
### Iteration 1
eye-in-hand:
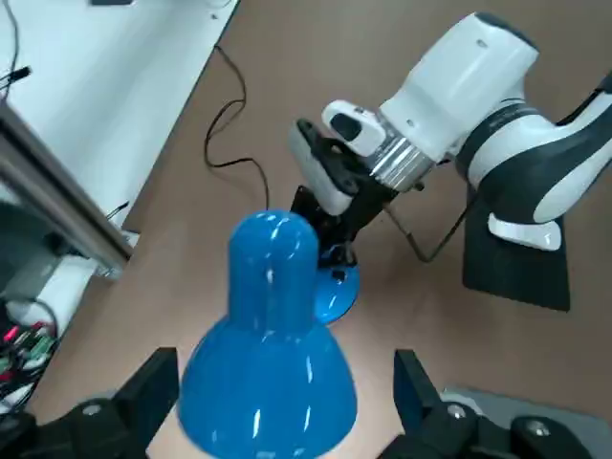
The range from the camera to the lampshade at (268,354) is 14.5 cm.

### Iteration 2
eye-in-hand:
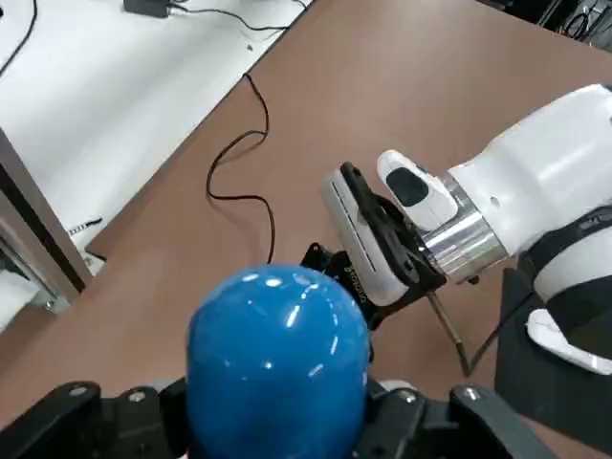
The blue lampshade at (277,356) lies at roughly 9.8 cm from the camera.
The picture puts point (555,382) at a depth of 45.9 cm.
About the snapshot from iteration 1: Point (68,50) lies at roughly 75.6 cm from the camera.
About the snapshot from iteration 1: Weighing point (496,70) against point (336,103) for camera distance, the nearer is point (496,70).
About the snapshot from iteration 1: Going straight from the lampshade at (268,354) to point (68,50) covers 88.5 cm.
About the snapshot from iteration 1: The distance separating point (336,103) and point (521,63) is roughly 16.9 cm.
